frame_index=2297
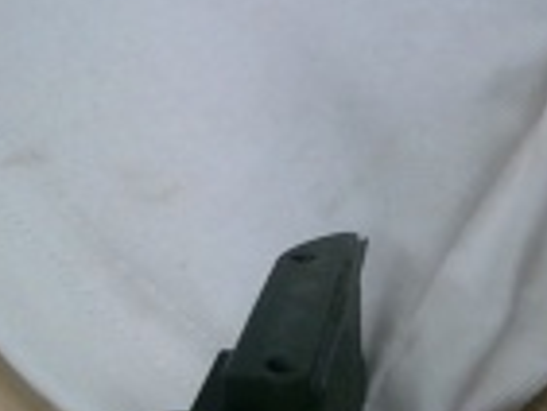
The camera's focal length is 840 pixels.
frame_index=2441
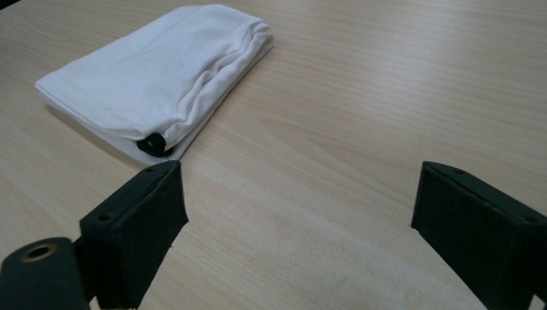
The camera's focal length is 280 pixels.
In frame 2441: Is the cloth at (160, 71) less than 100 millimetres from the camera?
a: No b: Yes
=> a
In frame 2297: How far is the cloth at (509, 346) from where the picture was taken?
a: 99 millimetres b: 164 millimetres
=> a
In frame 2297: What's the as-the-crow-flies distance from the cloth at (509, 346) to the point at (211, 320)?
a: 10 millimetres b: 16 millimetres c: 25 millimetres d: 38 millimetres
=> d
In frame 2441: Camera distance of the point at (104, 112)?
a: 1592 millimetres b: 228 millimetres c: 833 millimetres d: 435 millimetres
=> b
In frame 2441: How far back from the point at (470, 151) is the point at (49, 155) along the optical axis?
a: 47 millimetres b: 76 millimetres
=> a
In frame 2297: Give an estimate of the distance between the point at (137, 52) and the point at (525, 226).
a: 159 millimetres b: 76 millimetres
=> b
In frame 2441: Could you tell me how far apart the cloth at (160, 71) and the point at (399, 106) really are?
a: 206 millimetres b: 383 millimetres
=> a
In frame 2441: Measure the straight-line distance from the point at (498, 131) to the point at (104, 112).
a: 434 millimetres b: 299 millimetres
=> b
